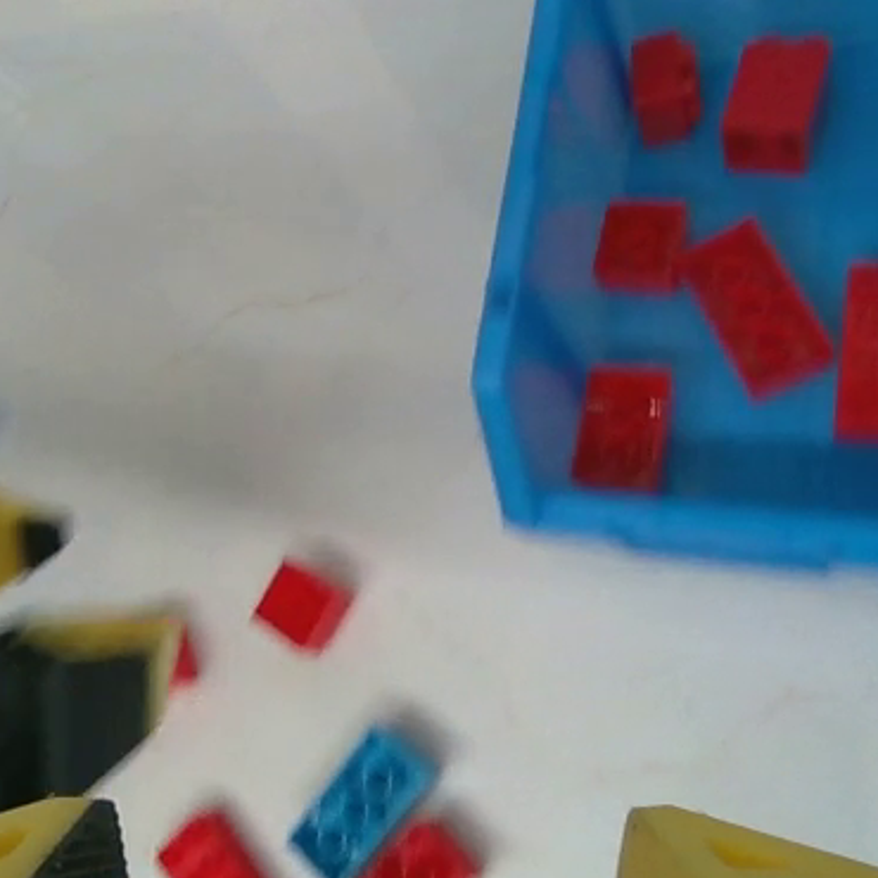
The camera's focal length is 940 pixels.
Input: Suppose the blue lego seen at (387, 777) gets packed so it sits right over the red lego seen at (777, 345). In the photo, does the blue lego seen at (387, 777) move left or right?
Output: right
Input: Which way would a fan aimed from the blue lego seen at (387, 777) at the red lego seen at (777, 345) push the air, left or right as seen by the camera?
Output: right
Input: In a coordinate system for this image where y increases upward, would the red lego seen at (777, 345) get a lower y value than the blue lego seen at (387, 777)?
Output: no
